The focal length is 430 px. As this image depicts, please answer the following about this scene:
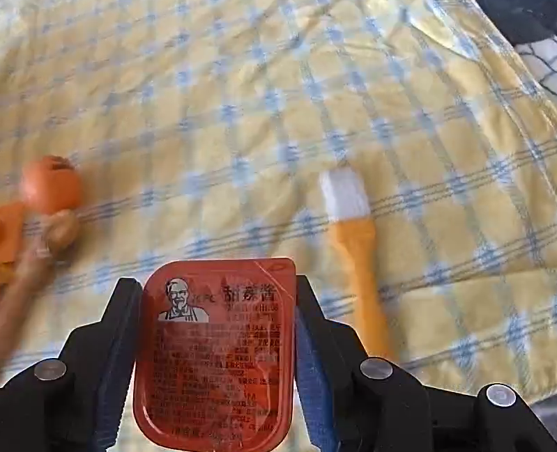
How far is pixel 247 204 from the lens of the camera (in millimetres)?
239

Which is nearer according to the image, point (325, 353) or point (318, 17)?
point (325, 353)

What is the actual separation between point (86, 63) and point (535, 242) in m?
0.35

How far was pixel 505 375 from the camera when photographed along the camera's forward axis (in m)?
0.18

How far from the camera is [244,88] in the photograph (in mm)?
277

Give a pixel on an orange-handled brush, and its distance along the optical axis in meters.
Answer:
(354, 245), 0.217 meters

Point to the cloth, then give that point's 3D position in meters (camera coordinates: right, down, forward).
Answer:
[256, 50], at (-0.013, -0.126, 0.290)

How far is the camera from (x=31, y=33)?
1.155 ft

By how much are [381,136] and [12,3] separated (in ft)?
1.50

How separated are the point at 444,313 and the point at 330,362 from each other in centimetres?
13.2

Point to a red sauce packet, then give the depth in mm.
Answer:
(215,356), 104 mm

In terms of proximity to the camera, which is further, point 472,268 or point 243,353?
point 472,268

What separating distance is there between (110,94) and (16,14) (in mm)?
228

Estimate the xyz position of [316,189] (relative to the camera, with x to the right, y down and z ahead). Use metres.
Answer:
(0.021, -0.020, 0.237)

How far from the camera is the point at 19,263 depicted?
23.7 cm

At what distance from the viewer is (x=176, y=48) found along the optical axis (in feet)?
1.00

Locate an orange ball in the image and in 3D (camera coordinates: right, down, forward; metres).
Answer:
(52,184), at (-0.136, -0.023, 0.233)

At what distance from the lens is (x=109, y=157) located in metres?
0.27

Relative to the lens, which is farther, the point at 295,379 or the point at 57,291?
the point at 57,291

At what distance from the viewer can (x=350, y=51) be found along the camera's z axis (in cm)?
27.7

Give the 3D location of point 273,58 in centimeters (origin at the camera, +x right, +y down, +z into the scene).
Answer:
(-0.1, -11.7, 28.5)
